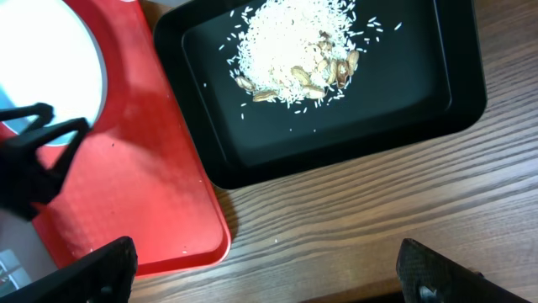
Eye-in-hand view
TCP approach offset of the black tray located at (414, 101):
20 centimetres
the red tray located at (137, 194) offset from the gripper tips along pointing direction:
24 centimetres
left/right shift for the black tray located at (414, 101):
Right by 15 centimetres
lateral correction for the red tray located at (137, 194):
Left by 18 centimetres
